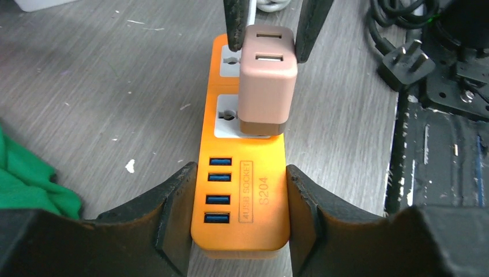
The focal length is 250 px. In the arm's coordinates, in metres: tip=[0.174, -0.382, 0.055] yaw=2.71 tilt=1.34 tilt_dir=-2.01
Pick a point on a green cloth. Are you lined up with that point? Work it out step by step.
Green cloth: pixel (29, 191)
Where the gripper would land, going straight down: (240, 170)
Offset right in the image ≈ -0.122 m
Offset up in the image ≈ -0.014 m
Image right, in the arm's axes = (cos(yaw), sin(yaw)) = (cos(2.71), sin(2.71)) = (-0.908, 0.418)
Image up, in the arm's axes = (-sin(yaw), cos(yaw)) = (-0.418, -0.908)
Move = offset right * image right + offset up * image up = -0.122 * (-0.908, 0.418) + (-0.014) * (-0.418, -0.908) = (0.117, -0.038) m
Target = tip + move = (0.174, -0.382) + (0.117, -0.038) = (0.291, -0.420) m
Length of the move = sqrt(0.117^2 + (-0.038)^2) = 0.123 m
Lined up (within 0.02 m)? 0.123 >= 0.02, so no
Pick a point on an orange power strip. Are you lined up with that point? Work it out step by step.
Orange power strip: pixel (240, 216)
Where the gripper would land, going straight down: (240, 170)
Offset right in the image ≈ 0.000 m
Offset up in the image ≈ -0.030 m
Image right, in the arm's axes = (cos(yaw), sin(yaw)) = (cos(2.71), sin(2.71)) = (-0.908, 0.418)
Image up, in the arm's axes = (-sin(yaw), cos(yaw)) = (-0.418, -0.908)
Move = offset right * image right + offset up * image up = 0.000 * (-0.908, 0.418) + (-0.030) * (-0.418, -0.908) = (0.013, 0.027) m
Target = tip + move = (0.174, -0.382) + (0.013, 0.027) = (0.187, -0.355) m
Length of the move = sqrt(0.013^2 + 0.027^2) = 0.030 m
Lined up (within 0.02 m)? 0.030 >= 0.02, so no
